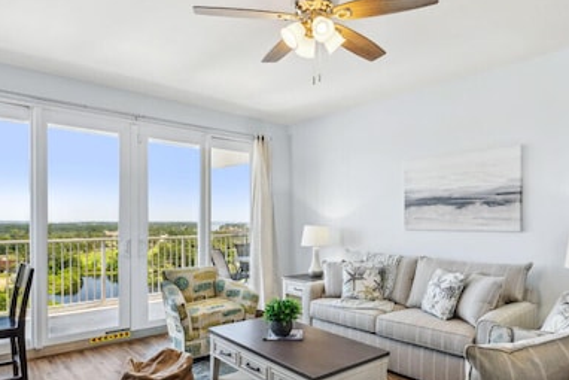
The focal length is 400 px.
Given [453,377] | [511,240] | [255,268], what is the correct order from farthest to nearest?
1. [255,268]
2. [511,240]
3. [453,377]

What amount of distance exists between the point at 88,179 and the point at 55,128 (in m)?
0.54

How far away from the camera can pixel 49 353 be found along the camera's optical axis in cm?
364

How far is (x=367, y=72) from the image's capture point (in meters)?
3.69

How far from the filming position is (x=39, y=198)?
3.76 m

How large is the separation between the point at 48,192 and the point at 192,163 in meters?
1.53

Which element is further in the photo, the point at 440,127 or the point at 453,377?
the point at 440,127

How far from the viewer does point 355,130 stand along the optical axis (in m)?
4.82

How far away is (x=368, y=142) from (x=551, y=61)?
1.89 metres

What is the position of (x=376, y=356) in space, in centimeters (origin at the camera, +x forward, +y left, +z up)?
(224, -54, -99)

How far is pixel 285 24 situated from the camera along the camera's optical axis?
283cm

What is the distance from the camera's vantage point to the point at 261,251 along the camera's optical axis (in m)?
5.08

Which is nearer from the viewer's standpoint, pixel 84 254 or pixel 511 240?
pixel 511 240

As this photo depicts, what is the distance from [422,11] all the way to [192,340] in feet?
9.87

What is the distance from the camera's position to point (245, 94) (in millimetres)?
4359

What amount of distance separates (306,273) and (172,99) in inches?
108

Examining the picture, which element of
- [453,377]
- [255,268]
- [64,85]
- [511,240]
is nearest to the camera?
[453,377]

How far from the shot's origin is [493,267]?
322cm

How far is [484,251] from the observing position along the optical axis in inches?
138

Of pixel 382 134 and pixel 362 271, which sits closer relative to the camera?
pixel 362 271

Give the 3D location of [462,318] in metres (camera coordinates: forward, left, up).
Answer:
(2.97, -1.39, -1.00)

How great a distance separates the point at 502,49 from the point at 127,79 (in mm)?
3296

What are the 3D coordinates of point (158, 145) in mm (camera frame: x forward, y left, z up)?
(4520, 1385, 473)
